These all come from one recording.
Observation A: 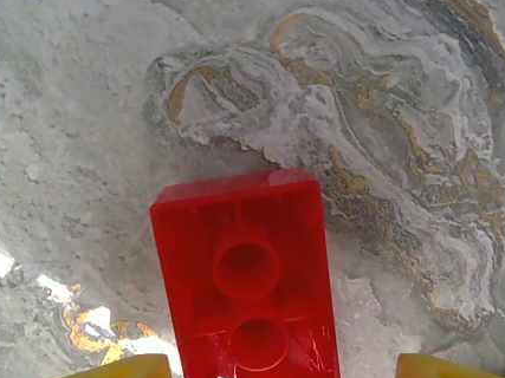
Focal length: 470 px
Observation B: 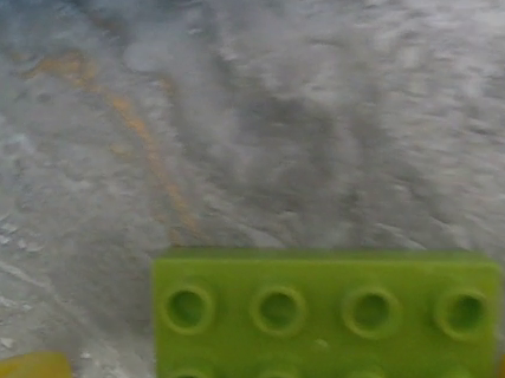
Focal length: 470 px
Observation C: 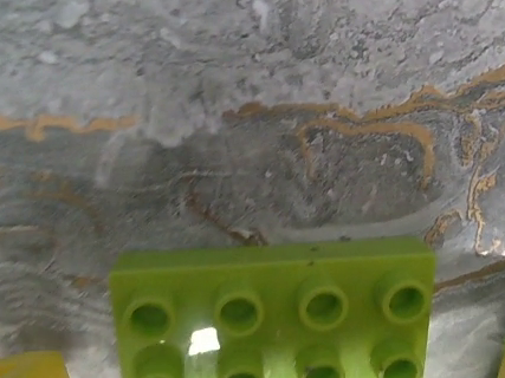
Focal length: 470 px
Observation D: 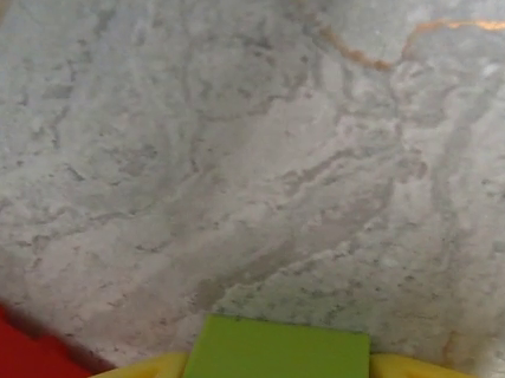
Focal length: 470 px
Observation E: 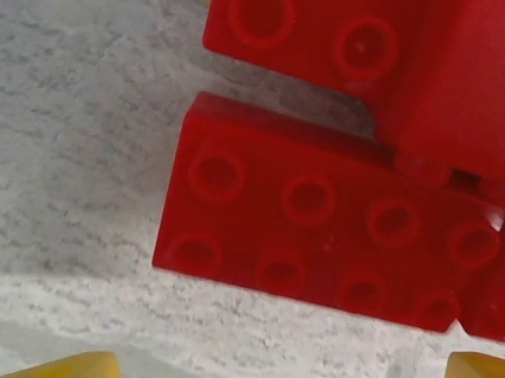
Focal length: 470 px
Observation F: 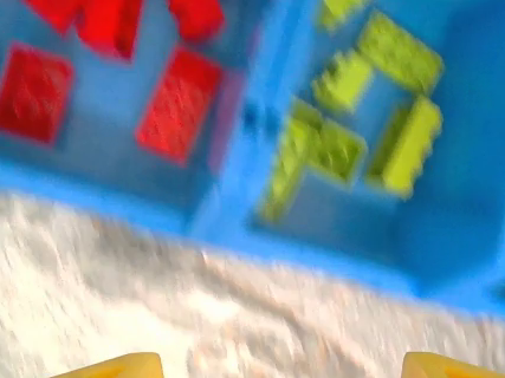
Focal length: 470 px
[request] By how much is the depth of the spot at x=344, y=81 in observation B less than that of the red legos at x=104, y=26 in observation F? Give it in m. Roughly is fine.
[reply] 0.18
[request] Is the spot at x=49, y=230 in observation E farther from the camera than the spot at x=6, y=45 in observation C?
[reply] yes
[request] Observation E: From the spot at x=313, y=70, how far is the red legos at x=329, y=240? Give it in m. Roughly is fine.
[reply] 0.03
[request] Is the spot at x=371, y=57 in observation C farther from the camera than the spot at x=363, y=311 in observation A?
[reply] no
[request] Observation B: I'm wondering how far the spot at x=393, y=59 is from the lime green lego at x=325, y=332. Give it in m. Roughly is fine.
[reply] 0.05
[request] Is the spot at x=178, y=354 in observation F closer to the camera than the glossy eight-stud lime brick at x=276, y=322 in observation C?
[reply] no
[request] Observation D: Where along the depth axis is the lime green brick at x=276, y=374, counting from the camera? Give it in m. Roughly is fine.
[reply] 0.08
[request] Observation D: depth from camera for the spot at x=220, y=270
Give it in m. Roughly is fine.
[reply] 0.08
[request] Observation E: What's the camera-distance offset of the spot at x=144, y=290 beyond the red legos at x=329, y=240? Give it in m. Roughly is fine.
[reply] 0.03
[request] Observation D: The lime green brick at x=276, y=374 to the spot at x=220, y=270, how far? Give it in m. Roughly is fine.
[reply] 0.02
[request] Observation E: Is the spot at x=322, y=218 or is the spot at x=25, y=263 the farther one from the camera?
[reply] spot at x=25, y=263
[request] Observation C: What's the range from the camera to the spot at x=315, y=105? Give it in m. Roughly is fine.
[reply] 0.09
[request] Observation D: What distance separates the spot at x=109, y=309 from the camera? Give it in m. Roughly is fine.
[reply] 0.10
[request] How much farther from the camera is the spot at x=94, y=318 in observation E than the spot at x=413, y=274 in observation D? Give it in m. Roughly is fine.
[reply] 0.04
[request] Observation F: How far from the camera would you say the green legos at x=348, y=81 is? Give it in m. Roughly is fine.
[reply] 0.30
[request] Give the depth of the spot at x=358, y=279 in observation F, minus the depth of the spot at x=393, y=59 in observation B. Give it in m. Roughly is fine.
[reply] 0.20
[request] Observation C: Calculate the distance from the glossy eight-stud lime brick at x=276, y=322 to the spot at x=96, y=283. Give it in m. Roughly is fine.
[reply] 0.04
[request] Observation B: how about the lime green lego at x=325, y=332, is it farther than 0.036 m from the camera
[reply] yes
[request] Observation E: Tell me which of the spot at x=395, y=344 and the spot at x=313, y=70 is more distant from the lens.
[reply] spot at x=395, y=344
